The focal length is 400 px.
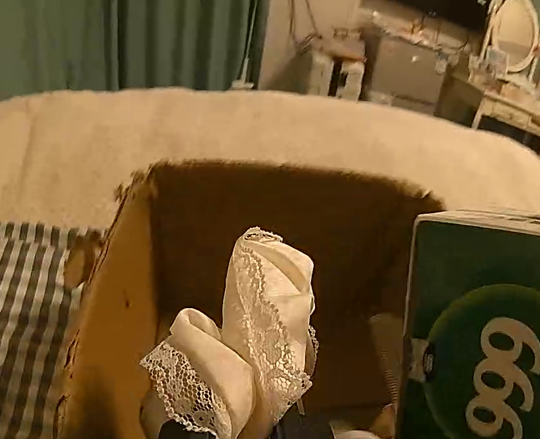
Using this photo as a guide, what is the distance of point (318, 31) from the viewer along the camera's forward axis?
2030 millimetres

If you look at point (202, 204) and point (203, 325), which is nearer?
point (203, 325)

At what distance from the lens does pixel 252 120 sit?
0.55 m

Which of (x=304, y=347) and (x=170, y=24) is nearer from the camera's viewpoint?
(x=304, y=347)

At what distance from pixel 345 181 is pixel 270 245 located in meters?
0.16

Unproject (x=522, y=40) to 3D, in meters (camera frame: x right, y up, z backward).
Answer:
(1.555, 1.173, -1.923)

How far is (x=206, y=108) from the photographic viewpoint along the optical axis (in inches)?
22.48

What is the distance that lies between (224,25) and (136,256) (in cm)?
212.9

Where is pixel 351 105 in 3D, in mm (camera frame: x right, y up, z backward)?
(139, 197, -653)

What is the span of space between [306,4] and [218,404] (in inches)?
88.61

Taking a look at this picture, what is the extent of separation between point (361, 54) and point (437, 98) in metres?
0.49

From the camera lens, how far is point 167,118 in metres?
0.53

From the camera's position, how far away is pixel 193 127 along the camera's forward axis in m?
0.52

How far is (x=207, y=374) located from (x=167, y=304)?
241 millimetres

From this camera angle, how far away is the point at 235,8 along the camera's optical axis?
199.2 centimetres

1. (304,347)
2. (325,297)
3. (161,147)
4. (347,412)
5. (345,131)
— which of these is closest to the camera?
(304,347)

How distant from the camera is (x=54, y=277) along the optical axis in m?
0.32

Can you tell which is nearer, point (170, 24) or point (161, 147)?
point (161, 147)

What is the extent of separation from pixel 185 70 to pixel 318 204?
2.13m

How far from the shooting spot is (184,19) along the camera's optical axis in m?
2.01

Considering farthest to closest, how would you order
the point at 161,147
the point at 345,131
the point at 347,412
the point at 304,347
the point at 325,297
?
the point at 345,131, the point at 161,147, the point at 325,297, the point at 347,412, the point at 304,347

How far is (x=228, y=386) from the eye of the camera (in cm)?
9.5

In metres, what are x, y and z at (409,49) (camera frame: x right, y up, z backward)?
(0.694, 0.863, -1.771)
